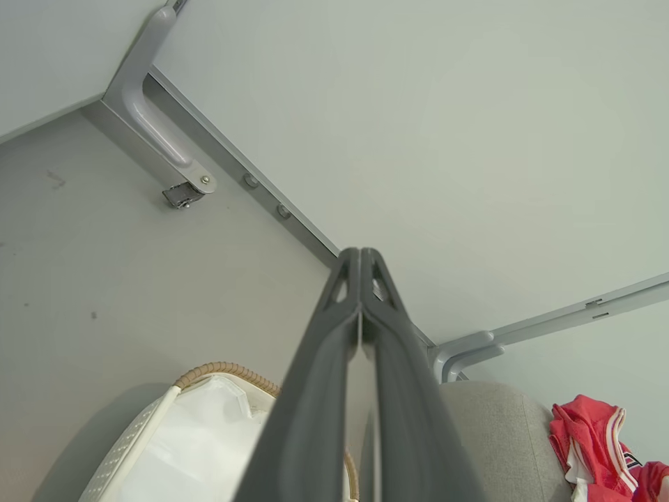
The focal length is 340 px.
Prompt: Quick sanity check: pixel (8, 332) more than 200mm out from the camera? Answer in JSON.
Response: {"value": true}

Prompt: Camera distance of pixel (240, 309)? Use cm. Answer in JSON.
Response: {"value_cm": 62.3}

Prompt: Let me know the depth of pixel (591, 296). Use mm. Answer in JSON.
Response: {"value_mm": 730}

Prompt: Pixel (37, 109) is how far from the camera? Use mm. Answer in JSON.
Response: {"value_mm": 388}

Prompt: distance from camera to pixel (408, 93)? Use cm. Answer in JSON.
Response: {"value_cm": 53.3}

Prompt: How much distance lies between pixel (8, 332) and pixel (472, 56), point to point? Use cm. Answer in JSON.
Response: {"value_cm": 69.5}

